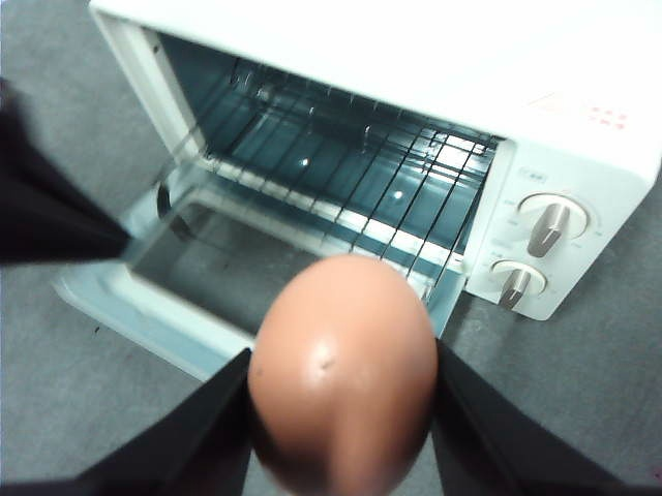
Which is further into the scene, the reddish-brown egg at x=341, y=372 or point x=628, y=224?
Point x=628, y=224 is further away.
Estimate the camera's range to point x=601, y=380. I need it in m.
It's about 0.361 m away.
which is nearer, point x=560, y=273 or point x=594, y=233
Point x=594, y=233 is nearer the lens.
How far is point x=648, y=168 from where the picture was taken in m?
Roughly 0.214 m from the viewpoint.
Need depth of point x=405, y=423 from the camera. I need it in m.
Somewhere near 0.087 m.
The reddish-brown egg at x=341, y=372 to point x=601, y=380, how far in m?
Estimated: 0.351 m.
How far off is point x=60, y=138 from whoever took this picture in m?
That's 0.538 m.
